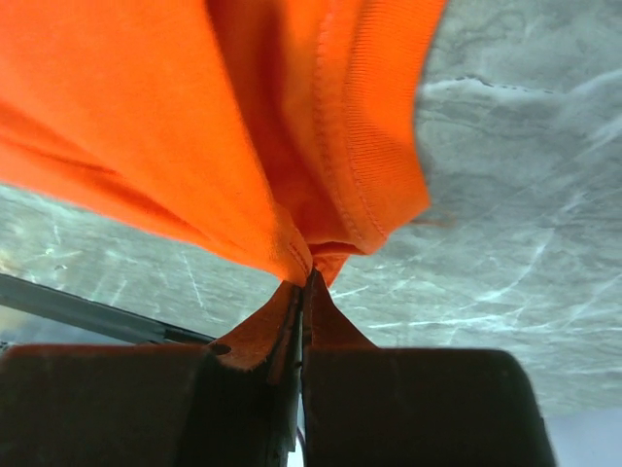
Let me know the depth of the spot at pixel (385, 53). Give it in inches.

That's 3.8 inches.

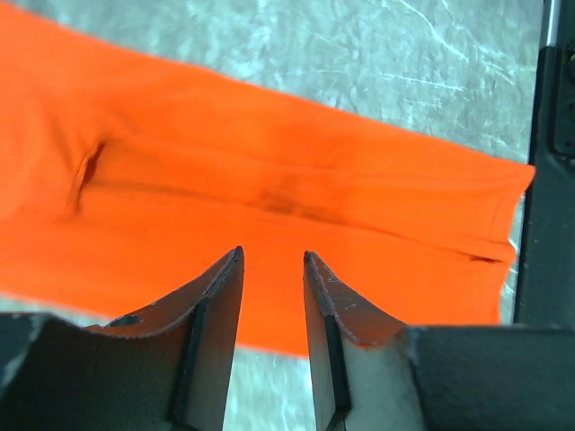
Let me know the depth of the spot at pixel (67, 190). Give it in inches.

That's 10.8 inches.

